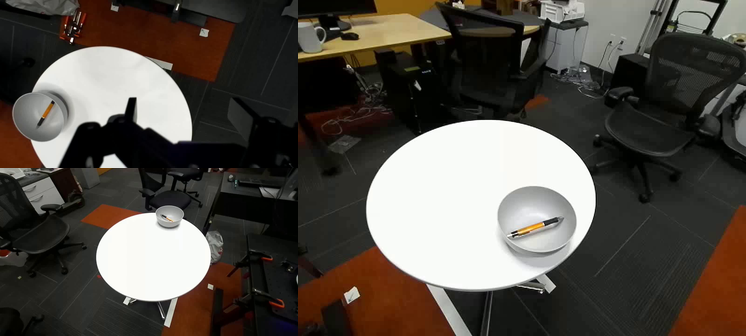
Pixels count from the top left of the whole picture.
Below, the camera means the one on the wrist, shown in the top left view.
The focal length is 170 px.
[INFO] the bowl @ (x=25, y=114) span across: 178 mm
